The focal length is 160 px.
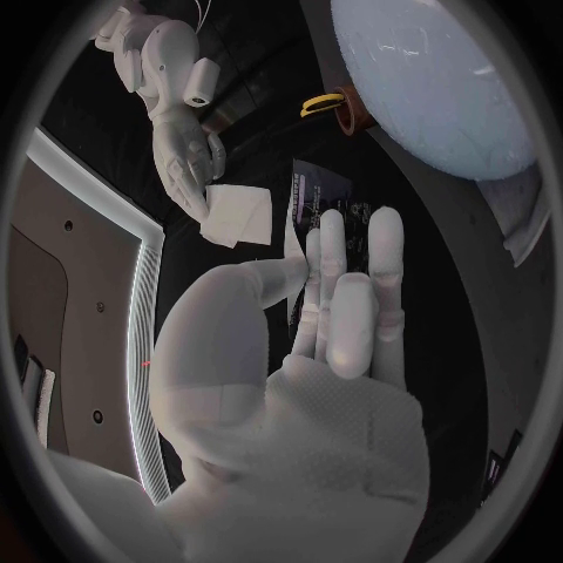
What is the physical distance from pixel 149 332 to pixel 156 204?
3.005 feet

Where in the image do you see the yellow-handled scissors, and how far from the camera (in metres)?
(319, 104), 0.212 metres

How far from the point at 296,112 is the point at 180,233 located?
46.79 inches

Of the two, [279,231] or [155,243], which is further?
[155,243]

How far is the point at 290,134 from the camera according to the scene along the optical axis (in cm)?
83.6

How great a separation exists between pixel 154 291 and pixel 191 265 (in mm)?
529

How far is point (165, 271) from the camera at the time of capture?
1.158 m

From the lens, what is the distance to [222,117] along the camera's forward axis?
0.811 meters

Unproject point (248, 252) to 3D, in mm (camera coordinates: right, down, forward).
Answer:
(-178, -122, 802)

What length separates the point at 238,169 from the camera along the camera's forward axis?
98.2 cm

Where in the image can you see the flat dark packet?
(300, 216)

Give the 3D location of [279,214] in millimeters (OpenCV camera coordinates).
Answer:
(-15, -274, 770)

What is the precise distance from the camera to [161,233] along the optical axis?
1307 mm

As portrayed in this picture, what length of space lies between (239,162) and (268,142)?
0.233m

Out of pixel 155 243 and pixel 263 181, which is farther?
pixel 155 243

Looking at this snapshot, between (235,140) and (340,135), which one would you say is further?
(235,140)

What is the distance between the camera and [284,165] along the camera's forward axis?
2.690ft

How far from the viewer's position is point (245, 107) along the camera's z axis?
791 millimetres

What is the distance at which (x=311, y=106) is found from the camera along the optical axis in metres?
0.208
